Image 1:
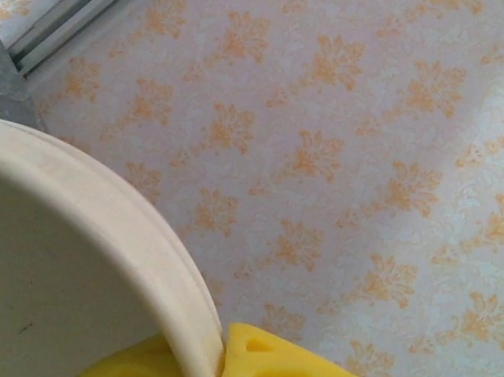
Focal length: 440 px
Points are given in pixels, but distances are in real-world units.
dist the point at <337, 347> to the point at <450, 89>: 278 mm
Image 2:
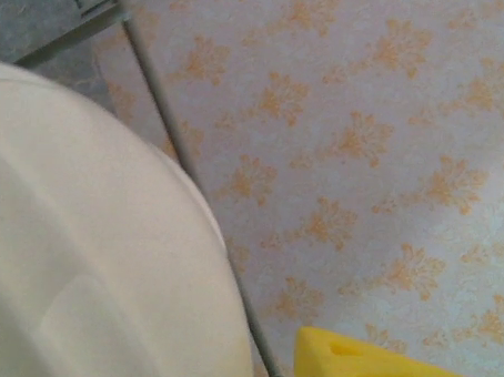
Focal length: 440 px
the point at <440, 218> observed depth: 438 mm
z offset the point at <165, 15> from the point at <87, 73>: 68 mm
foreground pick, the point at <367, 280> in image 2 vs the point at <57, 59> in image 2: The point at <57, 59> in image 2
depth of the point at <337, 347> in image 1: 461 mm
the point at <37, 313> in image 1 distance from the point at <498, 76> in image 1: 416 mm
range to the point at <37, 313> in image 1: 127 mm
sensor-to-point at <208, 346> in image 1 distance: 71 mm
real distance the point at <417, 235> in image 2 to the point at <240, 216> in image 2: 184 mm
